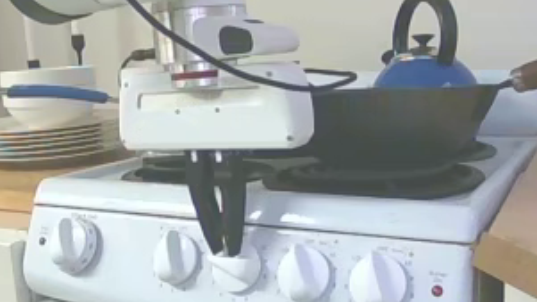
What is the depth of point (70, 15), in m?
0.596
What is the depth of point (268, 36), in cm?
57.9
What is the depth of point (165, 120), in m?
0.657
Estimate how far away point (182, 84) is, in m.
0.641
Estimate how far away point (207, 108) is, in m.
0.628
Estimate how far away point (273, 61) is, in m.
0.583
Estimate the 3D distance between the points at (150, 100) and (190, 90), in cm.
4.9
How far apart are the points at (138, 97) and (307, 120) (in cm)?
17.5
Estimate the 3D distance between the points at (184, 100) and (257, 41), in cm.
10.6
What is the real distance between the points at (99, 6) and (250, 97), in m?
0.146
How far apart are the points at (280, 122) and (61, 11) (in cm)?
20.5
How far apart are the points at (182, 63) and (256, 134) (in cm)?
8.8
